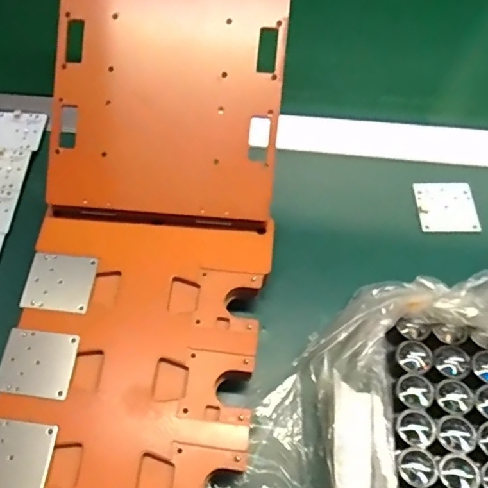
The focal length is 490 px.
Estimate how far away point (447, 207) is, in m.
0.390
